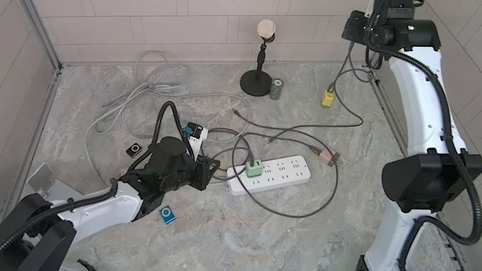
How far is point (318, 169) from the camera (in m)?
0.95
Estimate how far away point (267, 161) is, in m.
0.94
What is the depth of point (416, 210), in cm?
55.1
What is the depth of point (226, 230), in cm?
84.3
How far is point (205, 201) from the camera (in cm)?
89.0
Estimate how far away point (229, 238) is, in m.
0.83
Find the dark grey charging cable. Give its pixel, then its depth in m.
(287, 133), 1.022 m
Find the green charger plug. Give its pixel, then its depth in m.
(254, 170), 0.880 m
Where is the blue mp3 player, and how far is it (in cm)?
(167, 214), 85.4 cm
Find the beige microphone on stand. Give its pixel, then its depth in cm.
(256, 83), 113.8 cm
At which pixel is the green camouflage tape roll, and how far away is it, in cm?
(277, 85), 106.6 cm
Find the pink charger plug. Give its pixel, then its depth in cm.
(329, 158), 94.6 cm
